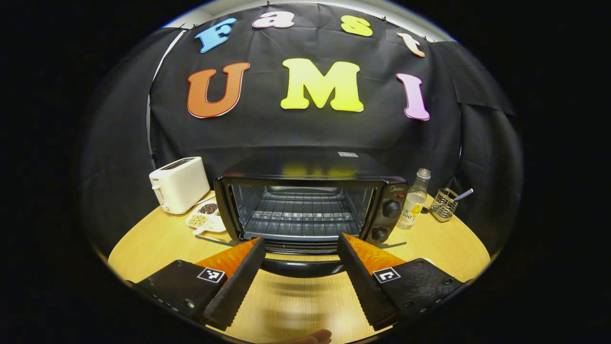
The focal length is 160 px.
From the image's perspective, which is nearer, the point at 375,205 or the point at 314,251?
the point at 375,205

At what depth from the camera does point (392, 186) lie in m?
0.21

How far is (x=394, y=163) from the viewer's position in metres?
0.60

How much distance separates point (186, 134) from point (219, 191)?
20.67 inches

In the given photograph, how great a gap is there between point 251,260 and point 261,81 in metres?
0.65

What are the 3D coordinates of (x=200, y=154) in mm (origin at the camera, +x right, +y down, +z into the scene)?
(-441, -102, 546)

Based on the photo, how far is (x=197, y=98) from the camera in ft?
1.52

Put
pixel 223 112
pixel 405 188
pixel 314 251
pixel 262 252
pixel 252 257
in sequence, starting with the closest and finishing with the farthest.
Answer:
pixel 252 257
pixel 262 252
pixel 405 188
pixel 314 251
pixel 223 112

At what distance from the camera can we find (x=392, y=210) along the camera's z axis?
21.7 cm

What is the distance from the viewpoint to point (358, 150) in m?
0.59

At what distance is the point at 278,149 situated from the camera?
57.1 cm

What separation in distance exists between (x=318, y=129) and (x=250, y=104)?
28.9 centimetres

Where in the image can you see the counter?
(296, 306)

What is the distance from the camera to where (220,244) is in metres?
0.29

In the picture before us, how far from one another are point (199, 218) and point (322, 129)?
54.8cm

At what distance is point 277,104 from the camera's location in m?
0.52

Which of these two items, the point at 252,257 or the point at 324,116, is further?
the point at 324,116

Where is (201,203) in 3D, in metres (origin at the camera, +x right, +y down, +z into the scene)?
(-0.347, 0.110, 0.432)
